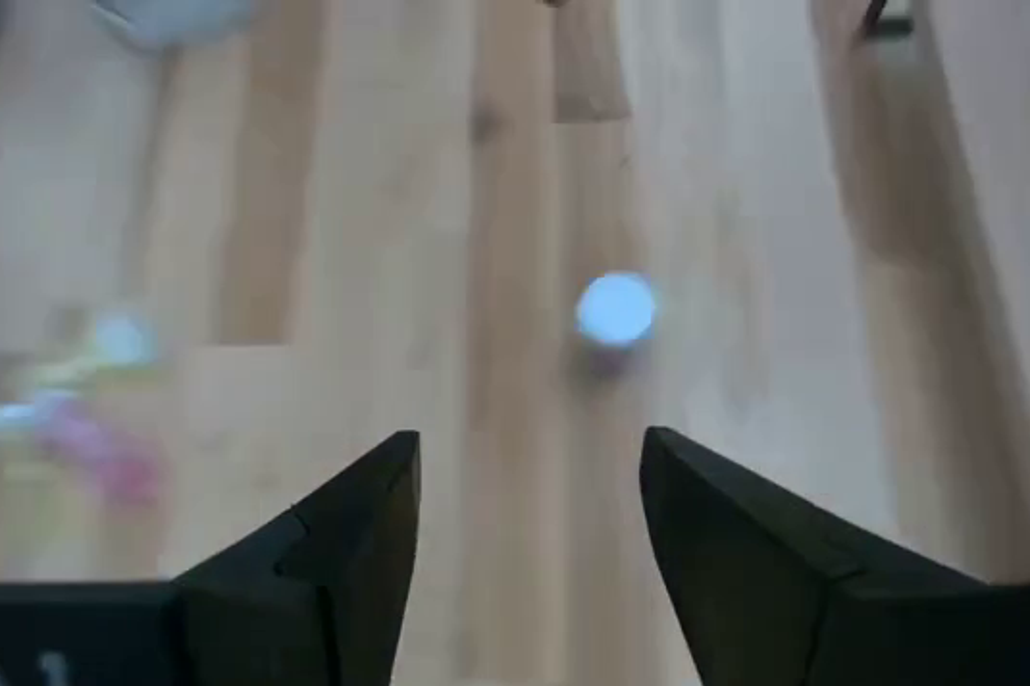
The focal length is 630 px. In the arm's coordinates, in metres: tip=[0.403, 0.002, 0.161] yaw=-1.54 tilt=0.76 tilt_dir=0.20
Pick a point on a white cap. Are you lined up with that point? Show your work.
White cap: at (617, 299)
Spot straight below the gripper: (561, 541)
Offset right in the image ≈ 0.025 m
Offset up in the image ≈ 0.077 m
Image right, in the arm's axes = (cos(yaw), sin(yaw)) = (cos(-1.54), sin(-1.54)) = (0.031, -1.000)
Image up, in the arm's axes = (-sin(yaw), cos(yaw)) = (1.000, 0.031)
Move = offset right × image right + offset up × image up = 0.025 × (0.031, -1.000) + 0.077 × (1.000, 0.031) = (0.078, -0.023) m
Goal = tip + move = (0.403, 0.002) + (0.078, -0.023) = (0.481, -0.021) m
Distance to move = √(0.078² + (-0.023)²) = 0.081 m
Lined up (within 0.02 m)? 0.081 ≥ 0.02, so no
